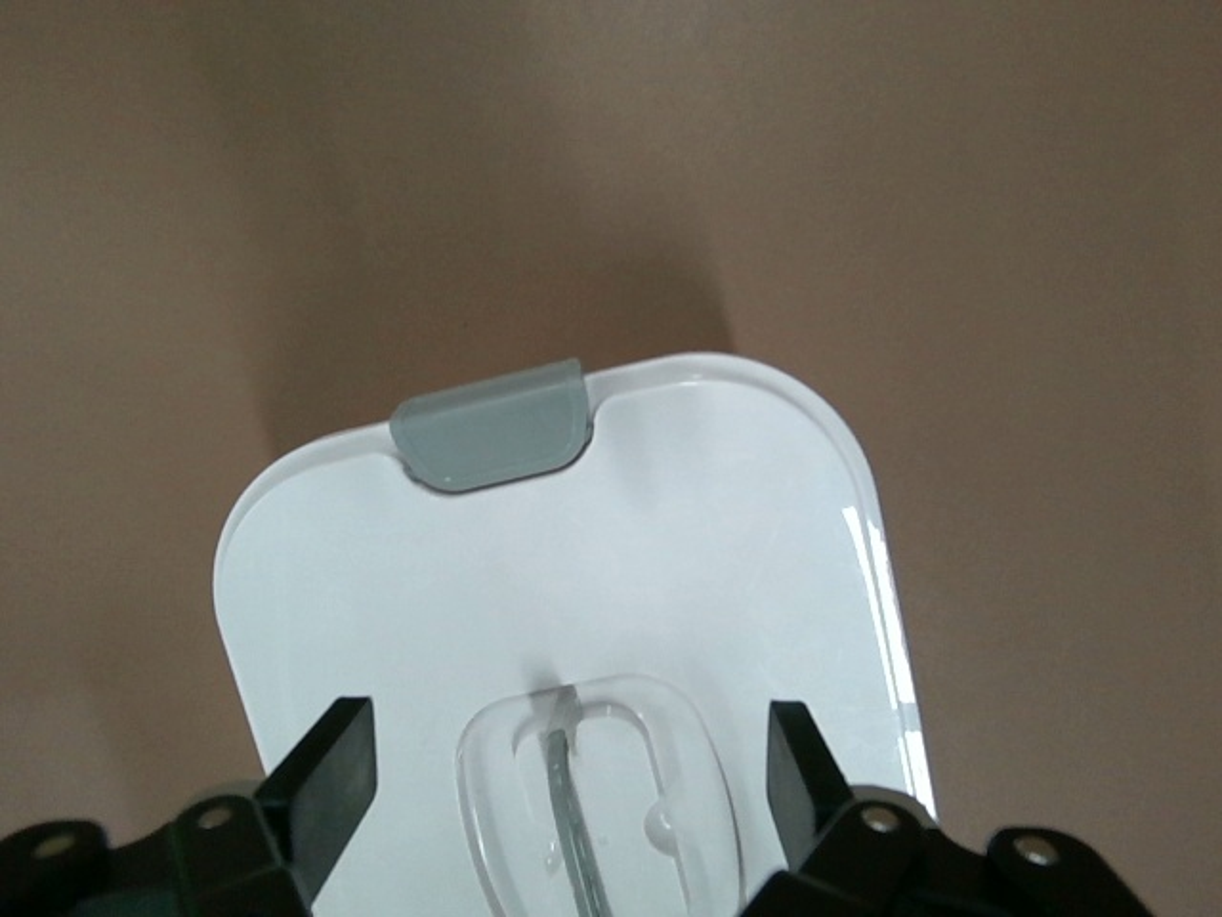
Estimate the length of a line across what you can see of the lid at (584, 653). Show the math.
Actual size ≈ 23.0 cm
Endpoints: (249, 718), (894, 594)
Size in pixels = sqrt((894 - 249)^2 + (718 - 594)^2) = 657 px
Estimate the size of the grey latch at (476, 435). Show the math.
Actual size ≈ 6.2 cm
Endpoints: (402, 453), (587, 409)
Size in pixels = sqrt((587 - 402)^2 + (453 - 409)^2) = 190 px
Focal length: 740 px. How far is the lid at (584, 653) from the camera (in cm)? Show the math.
Depth = focal length * actual size / size in pixels = 740 * 23.0 / 657 = 25.9 cm
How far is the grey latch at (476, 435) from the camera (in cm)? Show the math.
Depth = focal length * actual size / size in pixels = 740 * 6.2 / 190 = 24.1 cm
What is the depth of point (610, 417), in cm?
23.8
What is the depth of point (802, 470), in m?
0.240
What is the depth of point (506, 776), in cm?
26.5
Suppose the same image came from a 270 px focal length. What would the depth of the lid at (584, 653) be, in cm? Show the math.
Depth = focal length * actual size / size in pixels = 270 * 23.0 / 657 = 9.5 cm
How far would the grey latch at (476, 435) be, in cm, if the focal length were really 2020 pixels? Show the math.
Depth = focal length * actual size / size in pixels = 2020 * 6.2 / 190 = 65.9 cm
